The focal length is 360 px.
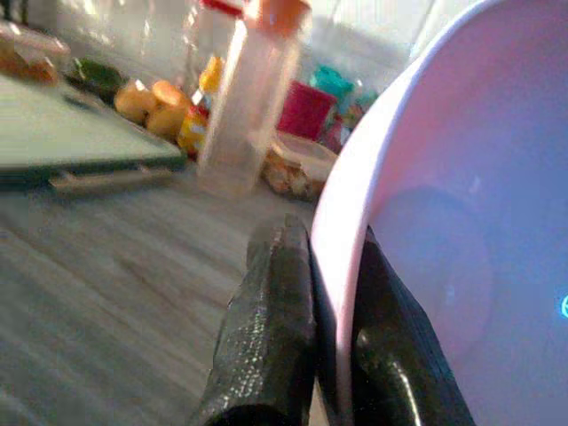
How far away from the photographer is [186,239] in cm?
34.9

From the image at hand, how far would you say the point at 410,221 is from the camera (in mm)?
122

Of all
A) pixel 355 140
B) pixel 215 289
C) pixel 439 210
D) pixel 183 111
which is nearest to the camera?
pixel 355 140

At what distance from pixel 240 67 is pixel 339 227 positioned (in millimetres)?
390

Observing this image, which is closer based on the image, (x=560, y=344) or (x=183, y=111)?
(x=560, y=344)

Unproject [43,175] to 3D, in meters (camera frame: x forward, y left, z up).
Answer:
(0.336, 0.225, 0.029)

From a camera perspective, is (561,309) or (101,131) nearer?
(561,309)

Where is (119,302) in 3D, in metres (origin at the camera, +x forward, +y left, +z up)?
(0.244, 0.112, -0.066)

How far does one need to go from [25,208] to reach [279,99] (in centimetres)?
28.7

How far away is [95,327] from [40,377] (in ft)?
0.132

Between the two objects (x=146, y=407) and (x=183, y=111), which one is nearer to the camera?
(x=146, y=407)

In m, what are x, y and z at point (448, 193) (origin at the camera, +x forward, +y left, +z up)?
(0.127, -0.059, 0.004)

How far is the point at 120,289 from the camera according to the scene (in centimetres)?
25.6

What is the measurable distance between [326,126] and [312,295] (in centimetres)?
67.7

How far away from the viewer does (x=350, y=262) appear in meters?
0.060

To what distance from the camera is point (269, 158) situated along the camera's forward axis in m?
0.535

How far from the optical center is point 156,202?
39.6cm

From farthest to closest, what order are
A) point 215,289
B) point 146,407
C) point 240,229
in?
1. point 240,229
2. point 215,289
3. point 146,407

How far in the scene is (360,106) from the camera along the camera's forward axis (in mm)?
721

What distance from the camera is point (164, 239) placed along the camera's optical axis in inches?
13.19

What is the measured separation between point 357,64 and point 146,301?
2.198 ft

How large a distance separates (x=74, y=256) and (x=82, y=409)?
128 mm

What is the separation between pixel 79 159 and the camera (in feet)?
1.235
